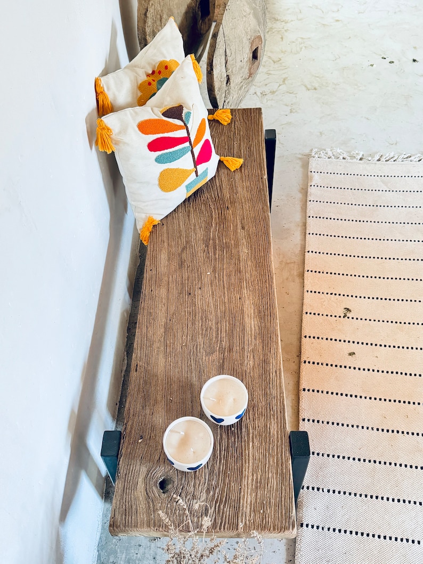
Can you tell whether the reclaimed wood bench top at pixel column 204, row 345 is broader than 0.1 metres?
yes

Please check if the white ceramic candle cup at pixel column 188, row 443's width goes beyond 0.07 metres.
yes

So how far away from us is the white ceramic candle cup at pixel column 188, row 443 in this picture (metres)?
1.42 metres

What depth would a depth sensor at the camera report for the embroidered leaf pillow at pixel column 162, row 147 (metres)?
1.70 metres

